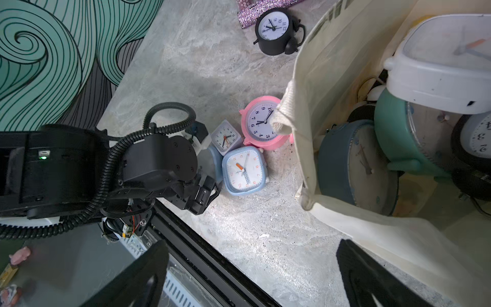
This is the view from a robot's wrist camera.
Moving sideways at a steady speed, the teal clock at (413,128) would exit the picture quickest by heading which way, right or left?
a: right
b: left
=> a: right
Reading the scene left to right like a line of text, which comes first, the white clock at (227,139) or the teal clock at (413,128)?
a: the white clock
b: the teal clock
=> a: the white clock
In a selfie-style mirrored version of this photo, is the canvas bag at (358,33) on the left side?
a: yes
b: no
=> a: yes
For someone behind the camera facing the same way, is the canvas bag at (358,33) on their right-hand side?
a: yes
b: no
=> a: yes
